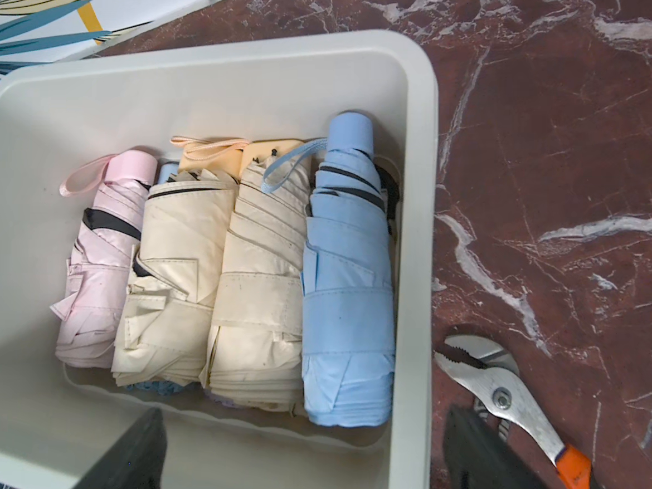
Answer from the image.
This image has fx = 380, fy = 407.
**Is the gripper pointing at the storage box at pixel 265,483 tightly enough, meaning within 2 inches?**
nope

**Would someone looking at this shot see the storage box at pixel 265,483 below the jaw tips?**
yep

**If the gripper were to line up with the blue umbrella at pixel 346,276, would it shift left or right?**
right

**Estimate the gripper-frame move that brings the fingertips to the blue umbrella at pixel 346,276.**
right: 0.7 inches / down: 0.9 inches / forward: 3.6 inches

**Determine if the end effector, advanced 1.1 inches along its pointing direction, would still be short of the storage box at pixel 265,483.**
yep

